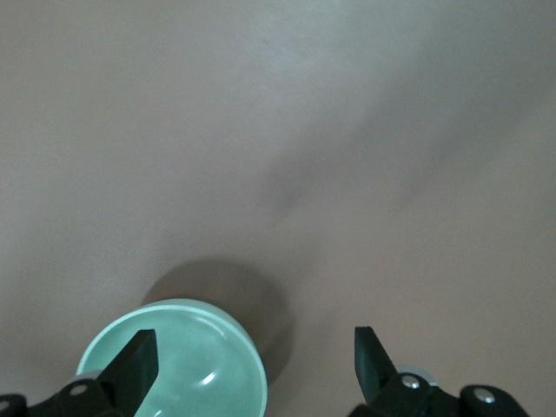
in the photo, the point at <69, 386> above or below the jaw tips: Below.
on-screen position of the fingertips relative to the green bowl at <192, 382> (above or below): Above.
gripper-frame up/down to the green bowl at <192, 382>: Down: 93 mm.
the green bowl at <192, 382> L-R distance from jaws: Left: 60 mm.
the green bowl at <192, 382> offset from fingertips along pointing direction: 98 mm.
